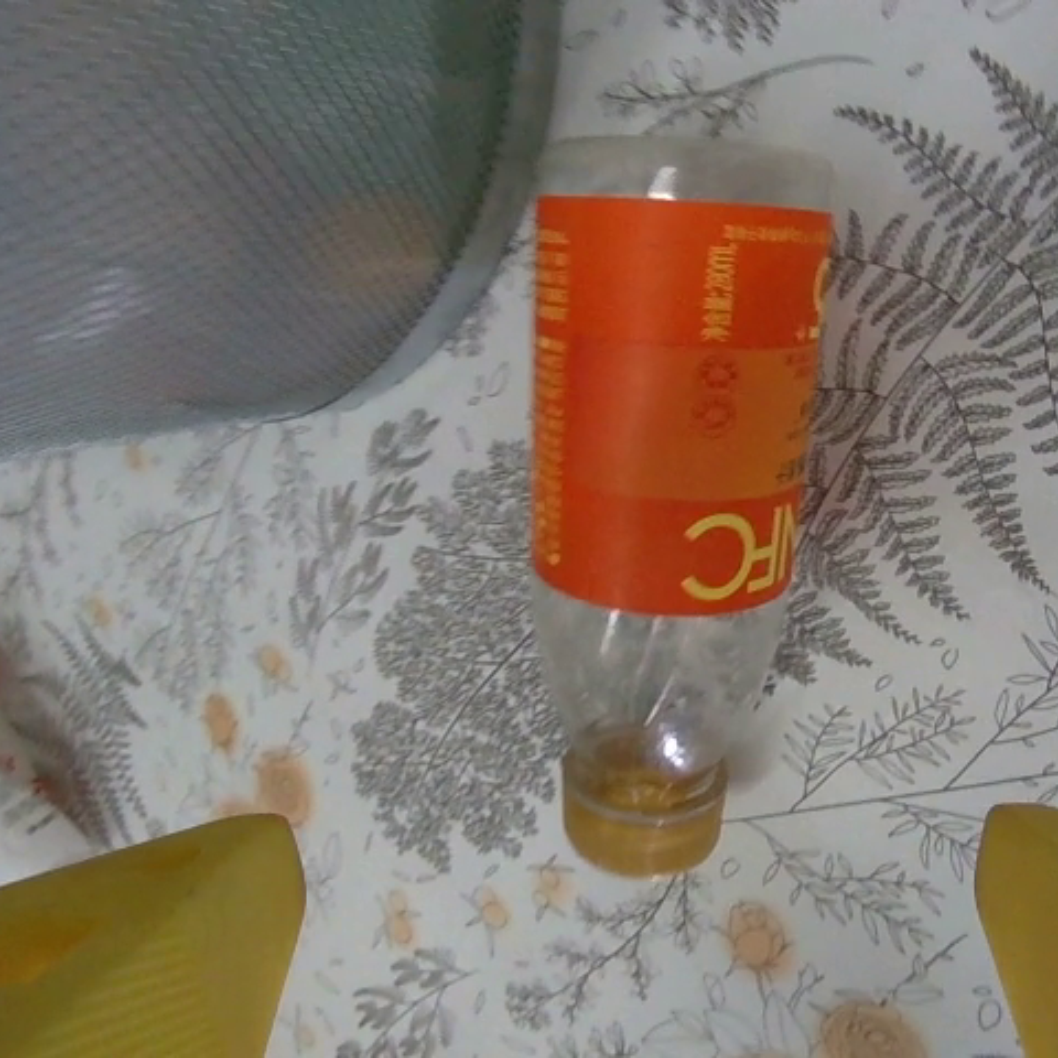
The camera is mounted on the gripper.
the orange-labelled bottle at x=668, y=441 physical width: 5.4 centimeters
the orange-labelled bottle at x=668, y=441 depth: 15.3 centimeters
